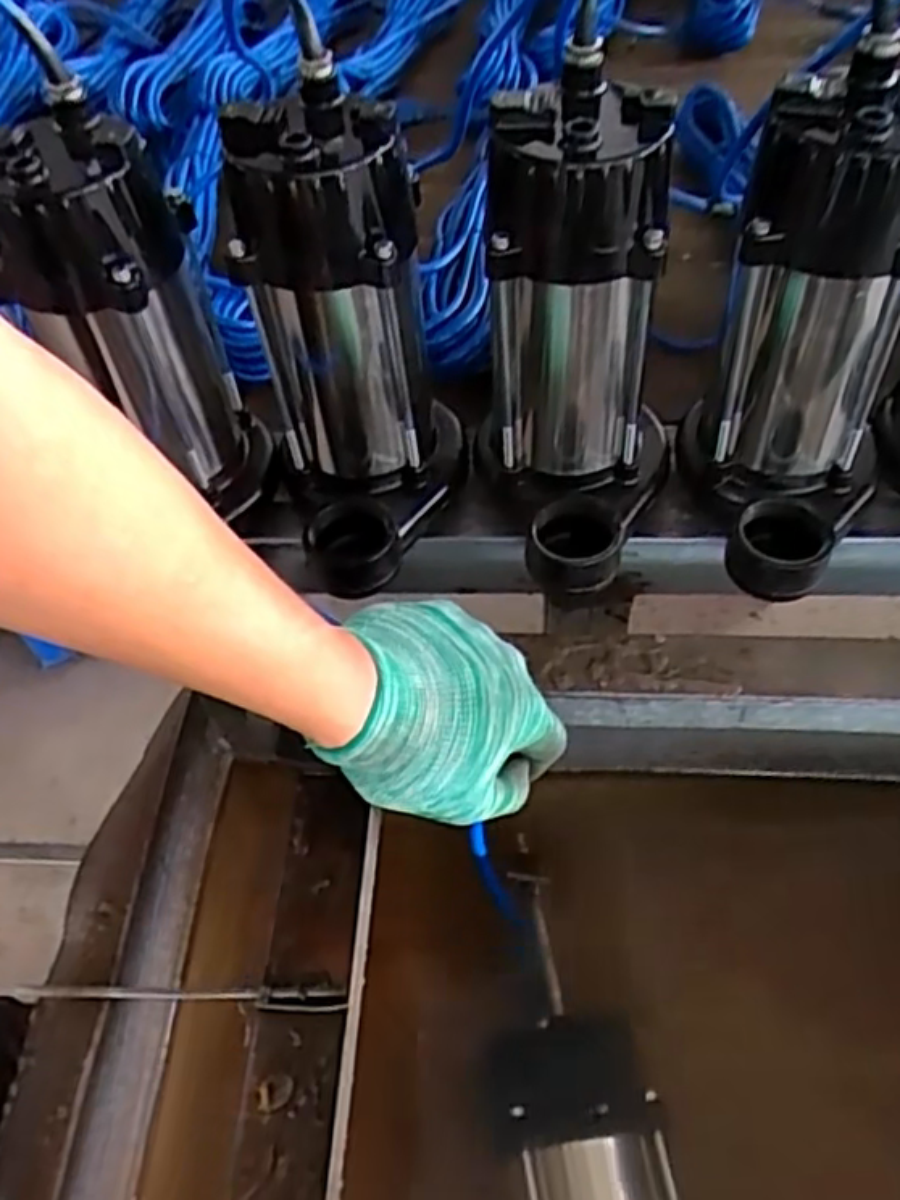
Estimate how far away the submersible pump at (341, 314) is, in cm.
51.1
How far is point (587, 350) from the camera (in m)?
0.451
